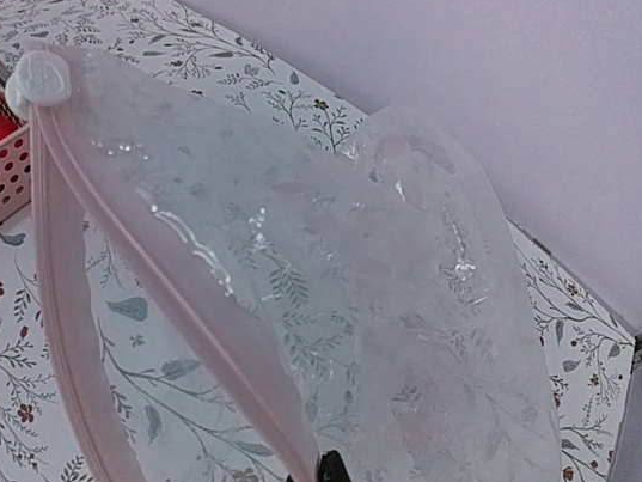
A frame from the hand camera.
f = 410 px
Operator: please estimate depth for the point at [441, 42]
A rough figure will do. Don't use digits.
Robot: Thirty-nine centimetres.
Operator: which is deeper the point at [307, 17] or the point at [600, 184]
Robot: The point at [307, 17].
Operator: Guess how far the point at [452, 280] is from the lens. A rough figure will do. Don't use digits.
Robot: Thirty-six centimetres.
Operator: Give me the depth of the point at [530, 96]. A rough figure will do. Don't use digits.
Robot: Thirty-seven centimetres.
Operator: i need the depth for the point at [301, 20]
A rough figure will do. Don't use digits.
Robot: Forty-six centimetres.
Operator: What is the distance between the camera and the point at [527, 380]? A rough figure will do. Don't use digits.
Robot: Thirty-two centimetres.
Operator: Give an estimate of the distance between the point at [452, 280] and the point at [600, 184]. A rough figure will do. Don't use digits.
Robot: Twenty-one centimetres.
